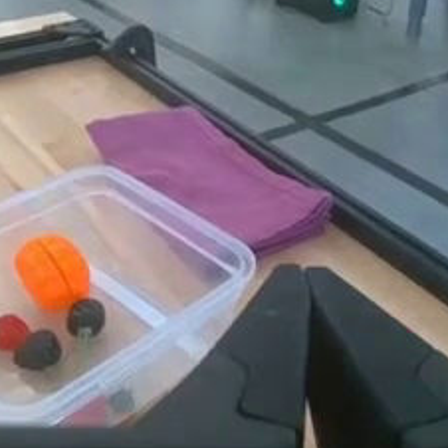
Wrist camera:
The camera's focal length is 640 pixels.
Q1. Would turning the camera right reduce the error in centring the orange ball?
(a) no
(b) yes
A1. a

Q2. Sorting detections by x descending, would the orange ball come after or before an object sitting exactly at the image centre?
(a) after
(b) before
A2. a

